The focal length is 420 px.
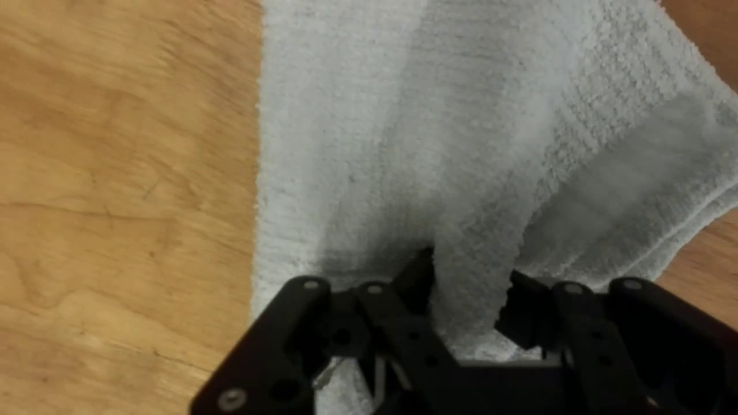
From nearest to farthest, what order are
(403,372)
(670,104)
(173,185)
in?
1. (403,372)
2. (670,104)
3. (173,185)

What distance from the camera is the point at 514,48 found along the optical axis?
0.13m

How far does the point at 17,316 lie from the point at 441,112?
21.2 cm

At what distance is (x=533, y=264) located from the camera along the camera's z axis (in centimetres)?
16.3

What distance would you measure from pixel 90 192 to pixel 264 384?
0.14 metres

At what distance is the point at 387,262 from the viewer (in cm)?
16.4

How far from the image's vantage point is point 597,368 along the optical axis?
0.08m

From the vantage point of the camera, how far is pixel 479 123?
139 millimetres

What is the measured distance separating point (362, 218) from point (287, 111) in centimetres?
4.8

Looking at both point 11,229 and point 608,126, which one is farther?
point 11,229

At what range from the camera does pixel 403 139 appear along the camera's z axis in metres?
0.15

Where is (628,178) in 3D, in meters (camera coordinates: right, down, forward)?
(0.093, -0.011, 0.153)

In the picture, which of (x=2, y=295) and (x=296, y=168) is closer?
(x=296, y=168)

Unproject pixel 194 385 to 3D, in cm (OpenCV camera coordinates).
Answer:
(-8.7, 8.7, 20.9)

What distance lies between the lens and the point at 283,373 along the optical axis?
8.9 cm

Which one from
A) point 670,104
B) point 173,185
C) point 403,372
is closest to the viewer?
point 403,372

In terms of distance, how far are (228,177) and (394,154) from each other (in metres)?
0.07

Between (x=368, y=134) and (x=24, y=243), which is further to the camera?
(x=24, y=243)

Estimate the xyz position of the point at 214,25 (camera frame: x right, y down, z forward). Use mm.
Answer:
(-56, -67, 153)

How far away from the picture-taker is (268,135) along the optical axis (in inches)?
6.22

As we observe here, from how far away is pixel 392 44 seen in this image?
145 mm

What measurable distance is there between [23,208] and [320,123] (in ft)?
0.44
